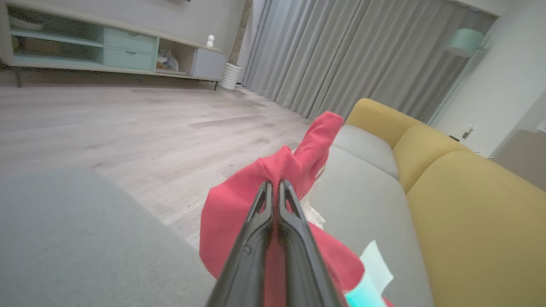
- Measure how much further back the spot at 219,47 is relative to the spot at 141,128.
- about 5.1 feet
- the depth at the spot at 254,115?
- about 8.4 feet
- Say the depth of the spot at 52,150.
- about 3.2 feet
- Depth to the spot at 477,109, please.
- about 5.4 feet
- How far does the spot at 398,29 lie from the point of view of this shot?
- about 8.9 feet
- How far is the spot at 249,56 from me, looking through this camera?
- about 11.7 feet
